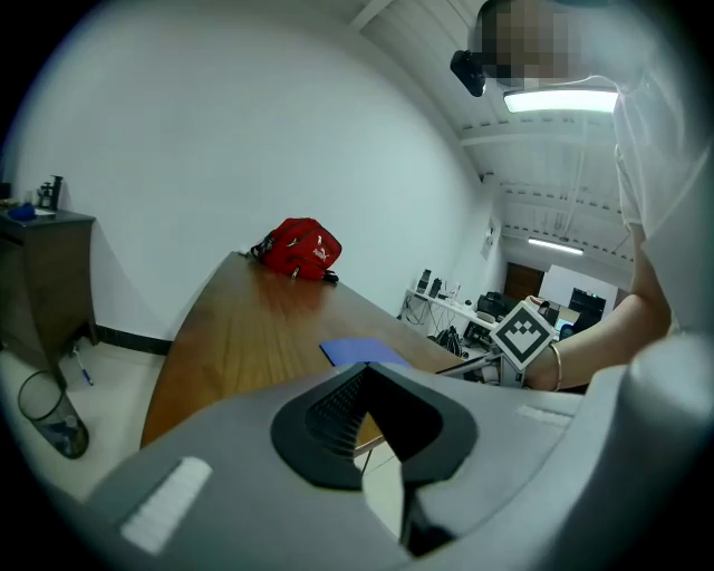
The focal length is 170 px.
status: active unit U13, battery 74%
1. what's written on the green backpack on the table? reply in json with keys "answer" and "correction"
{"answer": "puma", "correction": "the backpack is red, not green"}
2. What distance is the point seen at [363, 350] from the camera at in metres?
about 0.32 m
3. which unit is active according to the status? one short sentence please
the active unit is U13.
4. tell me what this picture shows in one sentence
it's a wide fisheye view from a gripper over a wooden table in a white-walled room, with a person standing on the right and a cluttered desk in the background.
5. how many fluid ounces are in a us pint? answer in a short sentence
there are 16 us fluid ounces in a us pint.
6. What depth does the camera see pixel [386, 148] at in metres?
about 1.06 m
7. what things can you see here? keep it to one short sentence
a bag, a wooden table, a flat blue item, a waste bin, a cabinet, a person's arm, a black-and-white marker, a cluttered white desk and ceiling lights.
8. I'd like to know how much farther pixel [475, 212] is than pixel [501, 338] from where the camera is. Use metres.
about 2.00 m
